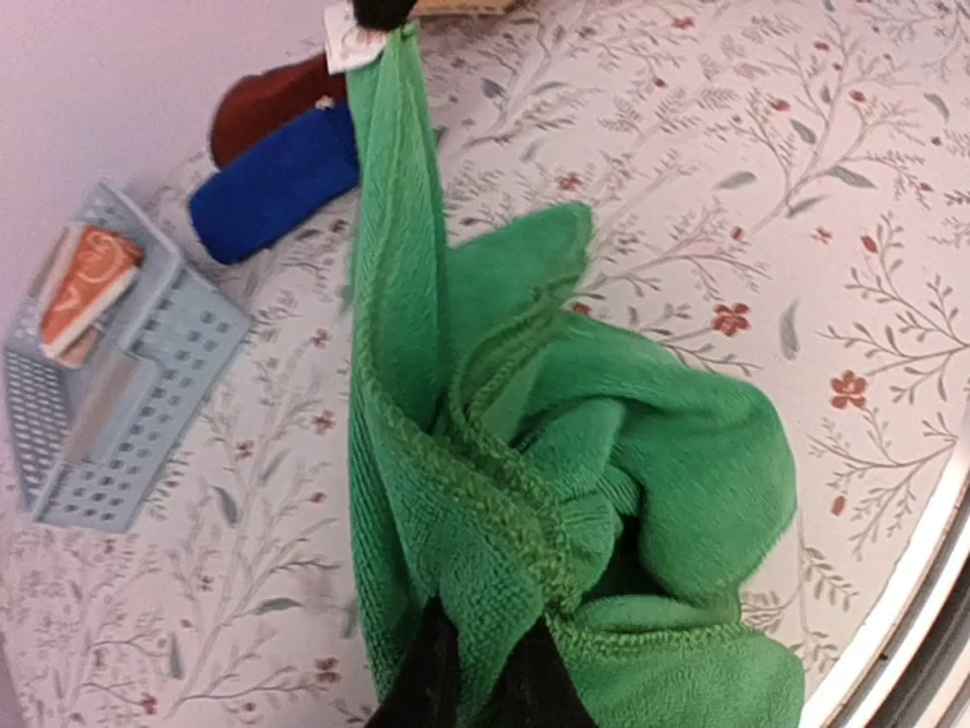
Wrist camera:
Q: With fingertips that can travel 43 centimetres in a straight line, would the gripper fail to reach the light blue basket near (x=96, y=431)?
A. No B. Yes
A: A.
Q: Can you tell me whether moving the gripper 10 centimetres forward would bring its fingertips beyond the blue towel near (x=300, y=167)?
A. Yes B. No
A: B.
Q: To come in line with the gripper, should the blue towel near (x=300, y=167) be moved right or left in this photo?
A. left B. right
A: B.
